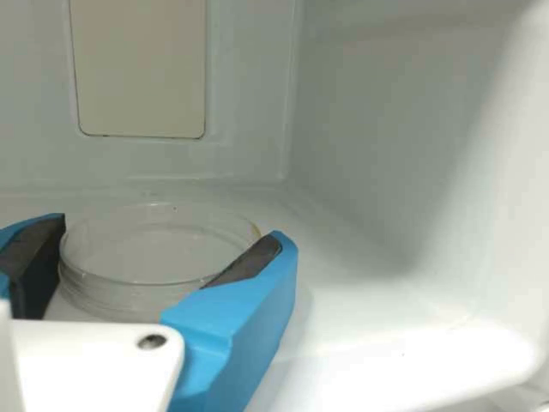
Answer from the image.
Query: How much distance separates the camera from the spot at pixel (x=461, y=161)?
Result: Close to 179 millimetres.
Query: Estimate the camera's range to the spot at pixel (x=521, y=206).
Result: 154 millimetres.
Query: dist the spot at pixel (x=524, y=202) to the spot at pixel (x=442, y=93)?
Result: Somewhere around 66 millimetres.
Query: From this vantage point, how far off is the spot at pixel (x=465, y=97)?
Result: 177 millimetres.
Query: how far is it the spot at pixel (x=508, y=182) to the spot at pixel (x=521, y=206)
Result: approx 11 millimetres
